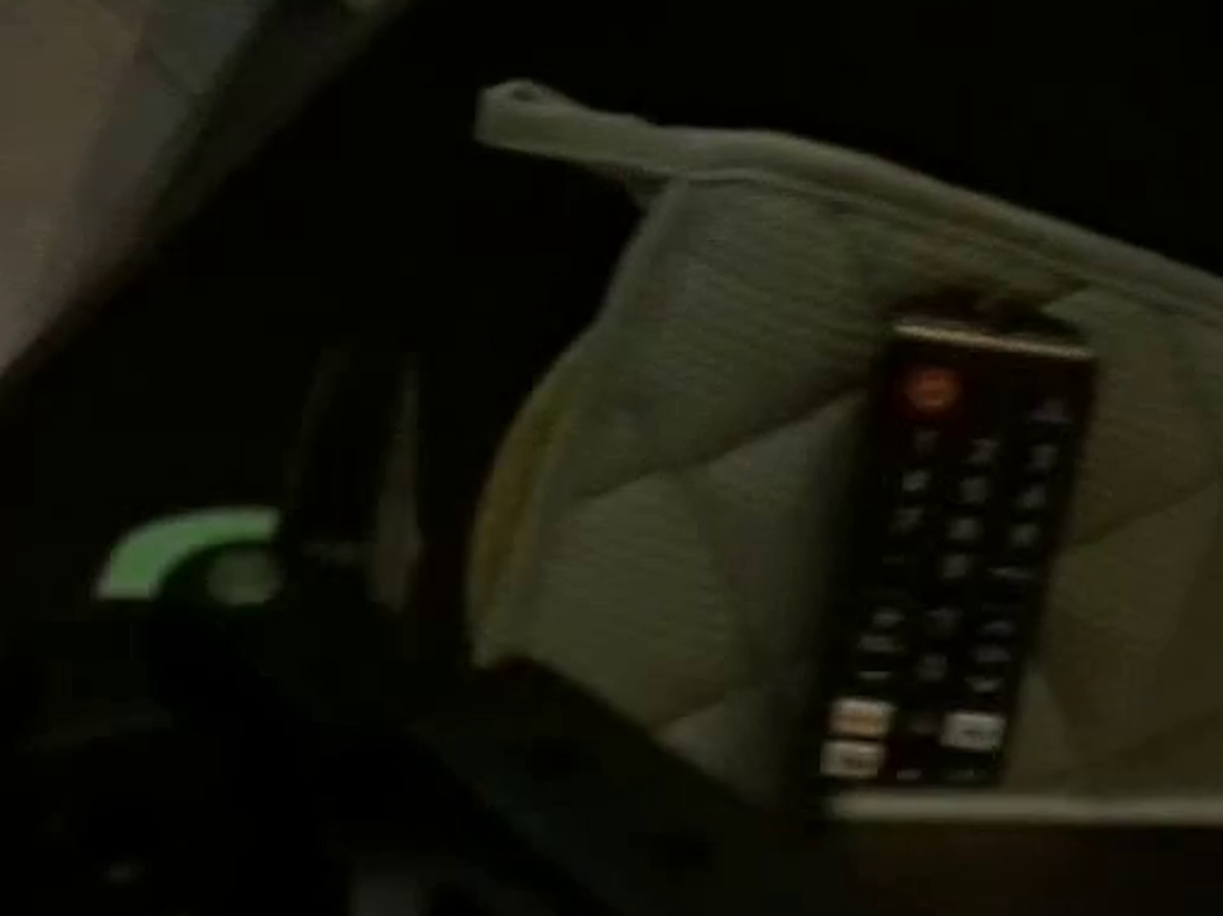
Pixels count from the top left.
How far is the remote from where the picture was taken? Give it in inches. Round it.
about 13 inches

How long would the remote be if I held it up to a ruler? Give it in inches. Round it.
about 4 inches

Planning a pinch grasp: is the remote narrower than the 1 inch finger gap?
no

